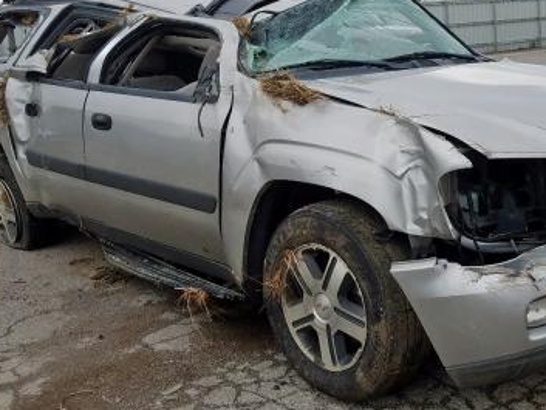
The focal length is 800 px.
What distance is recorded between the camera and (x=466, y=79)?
3404 mm

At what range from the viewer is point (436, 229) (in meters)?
2.65

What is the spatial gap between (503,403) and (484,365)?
470 mm

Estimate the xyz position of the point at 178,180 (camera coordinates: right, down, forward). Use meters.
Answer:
(-0.42, -0.11, 3.66)

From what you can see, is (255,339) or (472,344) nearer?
(472,344)

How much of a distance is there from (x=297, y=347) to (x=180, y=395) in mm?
529

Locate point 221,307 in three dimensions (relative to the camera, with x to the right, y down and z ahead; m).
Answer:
(-0.26, 0.52, 4.17)

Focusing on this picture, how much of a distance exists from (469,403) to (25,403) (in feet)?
5.94

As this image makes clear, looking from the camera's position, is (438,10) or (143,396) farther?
(438,10)

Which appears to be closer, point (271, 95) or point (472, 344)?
point (472, 344)

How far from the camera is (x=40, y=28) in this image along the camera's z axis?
499cm

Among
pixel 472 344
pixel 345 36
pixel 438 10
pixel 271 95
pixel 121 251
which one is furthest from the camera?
pixel 438 10

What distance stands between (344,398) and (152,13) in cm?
220

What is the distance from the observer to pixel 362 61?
3656 millimetres

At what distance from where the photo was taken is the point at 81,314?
4399 millimetres

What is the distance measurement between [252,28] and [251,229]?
96 cm

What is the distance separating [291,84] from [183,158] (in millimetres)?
695

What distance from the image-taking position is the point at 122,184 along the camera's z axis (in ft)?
13.3

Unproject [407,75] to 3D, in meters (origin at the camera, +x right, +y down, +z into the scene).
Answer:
(0.59, -0.57, 3.49)

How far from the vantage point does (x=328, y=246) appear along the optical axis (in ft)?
9.73

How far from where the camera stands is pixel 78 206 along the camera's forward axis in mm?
4583

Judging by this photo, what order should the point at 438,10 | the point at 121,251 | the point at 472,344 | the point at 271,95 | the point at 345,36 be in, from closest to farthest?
the point at 472,344 < the point at 271,95 < the point at 345,36 < the point at 121,251 < the point at 438,10

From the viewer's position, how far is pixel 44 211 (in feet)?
16.9
